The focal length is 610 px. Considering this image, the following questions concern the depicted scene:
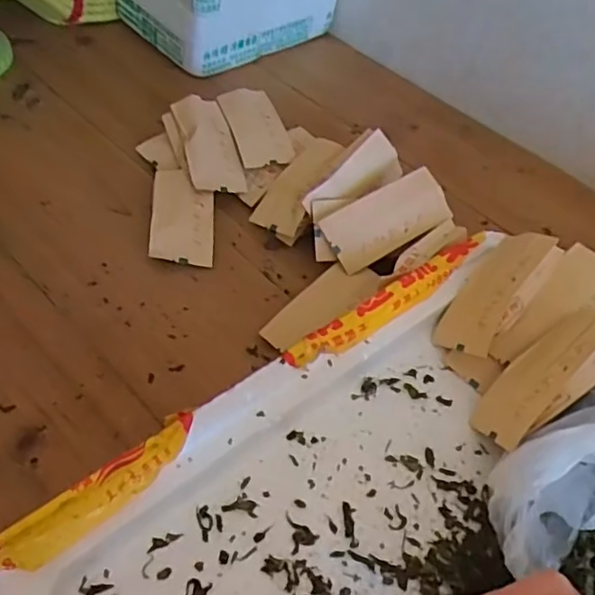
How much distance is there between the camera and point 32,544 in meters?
0.312

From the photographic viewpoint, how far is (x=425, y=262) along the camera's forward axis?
0.481 metres

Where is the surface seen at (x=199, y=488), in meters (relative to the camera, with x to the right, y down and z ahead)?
(-0.058, 0.114, 0.367)

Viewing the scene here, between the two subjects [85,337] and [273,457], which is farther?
[85,337]

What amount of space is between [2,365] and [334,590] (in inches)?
10.81

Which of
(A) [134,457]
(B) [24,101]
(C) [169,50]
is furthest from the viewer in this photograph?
(C) [169,50]

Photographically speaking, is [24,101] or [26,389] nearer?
[26,389]

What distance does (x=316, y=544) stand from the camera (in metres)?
0.362

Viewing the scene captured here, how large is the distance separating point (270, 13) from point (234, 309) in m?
0.409

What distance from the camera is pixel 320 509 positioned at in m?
0.376

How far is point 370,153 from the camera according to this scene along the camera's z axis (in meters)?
0.550

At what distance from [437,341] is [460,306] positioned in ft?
0.102

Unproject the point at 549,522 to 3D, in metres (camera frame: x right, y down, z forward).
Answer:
(0.136, 0.122, 0.333)

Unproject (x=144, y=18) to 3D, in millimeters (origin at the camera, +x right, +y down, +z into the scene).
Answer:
(-181, -331, 729)

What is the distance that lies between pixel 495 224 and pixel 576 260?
6.57 inches

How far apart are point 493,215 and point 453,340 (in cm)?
21.1

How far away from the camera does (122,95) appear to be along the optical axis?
66.5 centimetres

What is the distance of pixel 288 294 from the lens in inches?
20.22

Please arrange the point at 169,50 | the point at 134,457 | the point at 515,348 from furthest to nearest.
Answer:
the point at 169,50 → the point at 515,348 → the point at 134,457

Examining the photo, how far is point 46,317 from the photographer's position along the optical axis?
1.536 ft

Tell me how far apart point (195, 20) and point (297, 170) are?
9.09 inches

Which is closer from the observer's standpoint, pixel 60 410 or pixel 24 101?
pixel 60 410

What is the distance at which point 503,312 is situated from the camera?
439 mm
